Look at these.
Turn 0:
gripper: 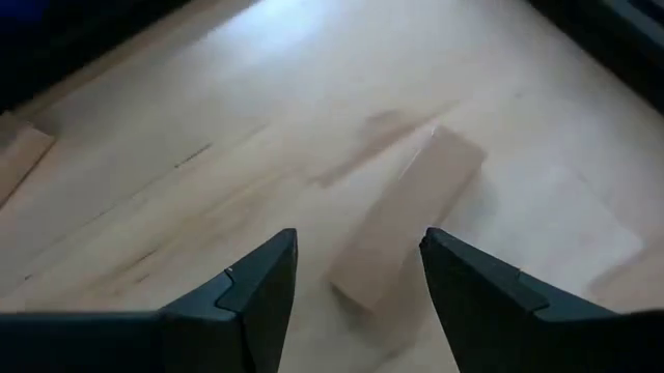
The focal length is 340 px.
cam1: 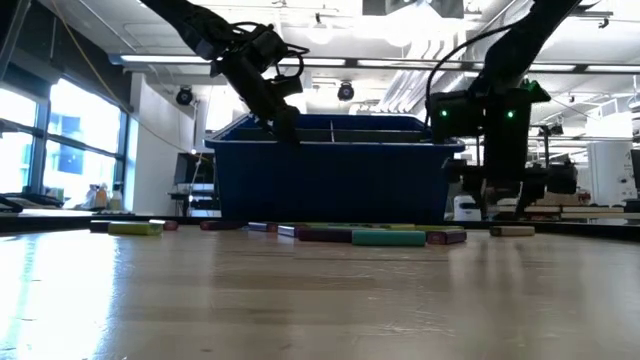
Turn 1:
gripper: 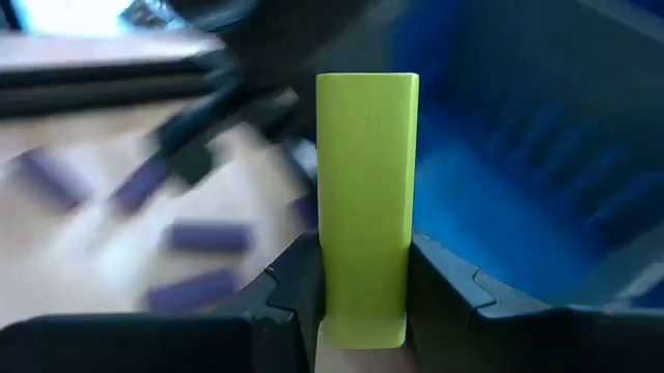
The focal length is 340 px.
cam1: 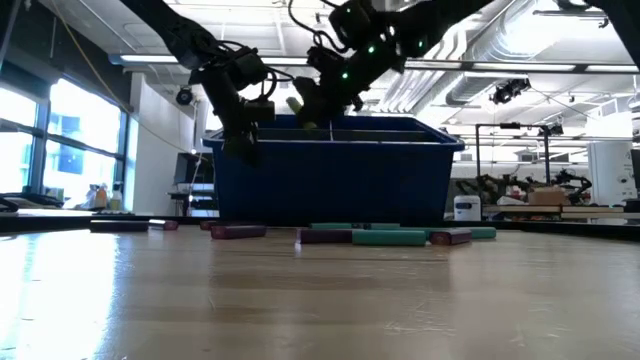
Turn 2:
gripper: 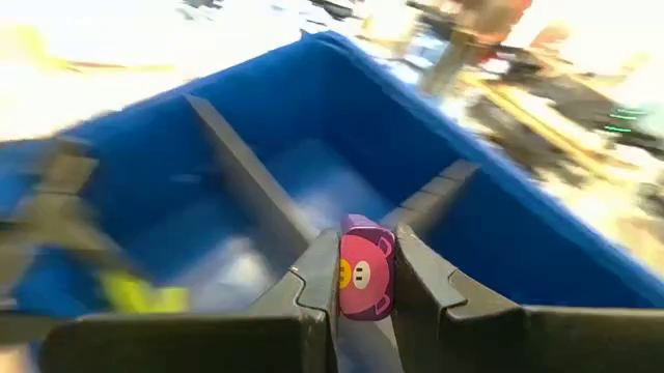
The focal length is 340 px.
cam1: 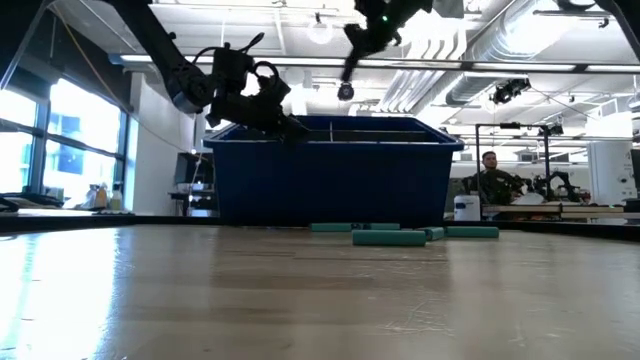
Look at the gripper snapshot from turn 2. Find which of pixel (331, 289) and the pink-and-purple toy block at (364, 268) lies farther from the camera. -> The pink-and-purple toy block at (364, 268).
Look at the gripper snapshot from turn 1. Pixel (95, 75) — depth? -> 35 cm.
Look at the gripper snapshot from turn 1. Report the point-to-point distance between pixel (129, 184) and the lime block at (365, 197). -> 28 cm.
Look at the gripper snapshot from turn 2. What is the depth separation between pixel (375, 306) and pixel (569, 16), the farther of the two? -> 232 cm.
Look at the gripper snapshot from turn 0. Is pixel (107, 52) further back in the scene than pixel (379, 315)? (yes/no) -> Yes.
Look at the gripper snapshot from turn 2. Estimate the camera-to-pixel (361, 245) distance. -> 9 cm.
